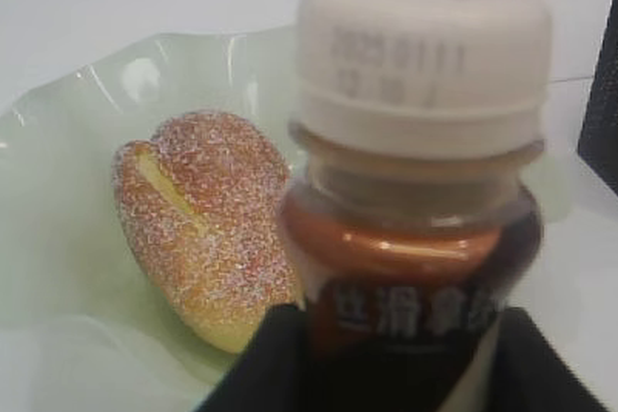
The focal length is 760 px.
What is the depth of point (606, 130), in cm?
36.5
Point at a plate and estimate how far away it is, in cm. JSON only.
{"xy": [48, 261], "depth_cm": 25.6}
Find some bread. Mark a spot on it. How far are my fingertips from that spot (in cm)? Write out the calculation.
Where the fingertips would meet: pixel (398, 363), depth: about 12.0 cm
Bread: pixel (199, 189), depth: about 25.7 cm
Ahead = object depth - fingertip depth = 25.7 - 12.0 = 13.7 cm
Right of the fingertips: about -6.5 cm
Down from the fingertips: about -2.3 cm
Straight-line distance = sqrt(ahead^2 + right^2 + down^2) = sqrt(13.7^2 + (-6.5)^2 + (-2.3)^2) = 15.3 cm
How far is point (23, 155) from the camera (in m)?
0.287
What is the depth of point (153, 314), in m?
0.275
